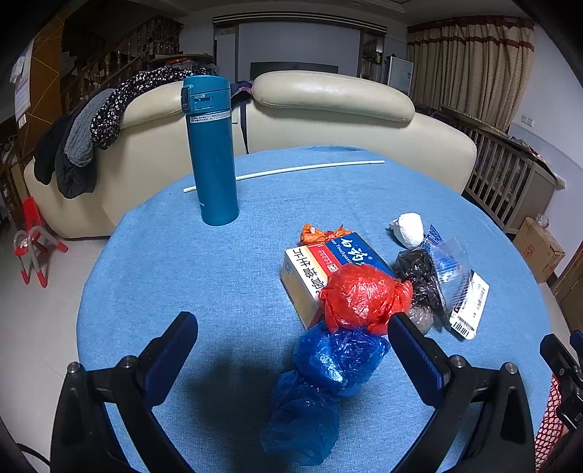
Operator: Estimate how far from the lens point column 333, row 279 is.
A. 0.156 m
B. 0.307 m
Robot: A
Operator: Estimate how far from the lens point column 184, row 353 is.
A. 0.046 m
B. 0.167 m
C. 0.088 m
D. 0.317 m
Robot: C
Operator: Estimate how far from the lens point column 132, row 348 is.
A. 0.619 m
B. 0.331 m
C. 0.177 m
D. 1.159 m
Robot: C
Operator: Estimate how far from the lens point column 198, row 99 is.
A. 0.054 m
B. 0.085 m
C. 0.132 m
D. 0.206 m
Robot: D
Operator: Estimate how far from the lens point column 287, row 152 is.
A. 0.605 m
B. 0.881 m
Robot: A
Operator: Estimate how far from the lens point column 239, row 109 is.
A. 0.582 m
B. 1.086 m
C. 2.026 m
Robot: A
